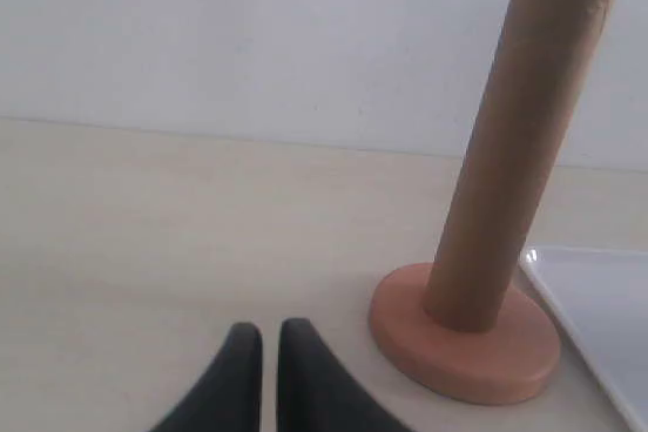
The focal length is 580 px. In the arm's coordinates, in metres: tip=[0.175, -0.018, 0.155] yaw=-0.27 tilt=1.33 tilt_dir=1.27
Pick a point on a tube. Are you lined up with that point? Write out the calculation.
Tube: pixel (508, 154)
Going straight down, the gripper lands: below the image
Offset right in the image ≈ 0.137 m
Offset up in the image ≈ 0.210 m
Image right, in the arm's axes = (cos(yaw), sin(yaw)) = (cos(-0.27), sin(-0.27)) = (0.964, -0.267)
Image up, in the arm's axes = (-sin(yaw), cos(yaw)) = (0.267, 0.964)
Move = offset right × image right + offset up × image up = 0.137 × (0.964, -0.267) + 0.210 × (0.267, 0.964) = (0.188, 0.166) m
Goal = tip + move = (0.175, -0.018) + (0.188, 0.166) = (0.363, 0.148) m
Length of the move = √(0.188² + 0.166²) = 0.251 m
Lined up (within 0.02 m)? 0.251 ≥ 0.02, so no
